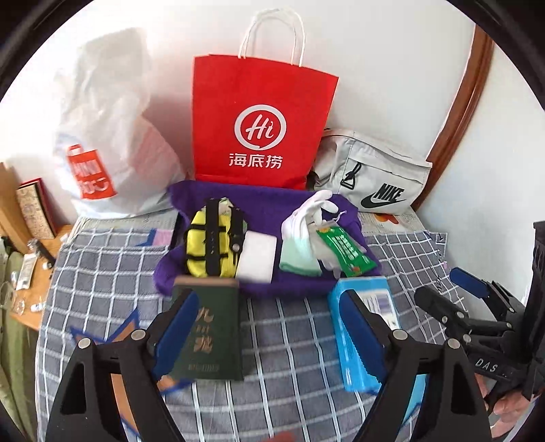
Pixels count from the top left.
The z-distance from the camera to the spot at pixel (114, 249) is 28.7 cm.
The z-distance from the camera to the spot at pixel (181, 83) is 30.3 cm.
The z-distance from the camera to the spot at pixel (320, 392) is 21.5 cm.
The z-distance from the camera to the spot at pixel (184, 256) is 27.5 cm.
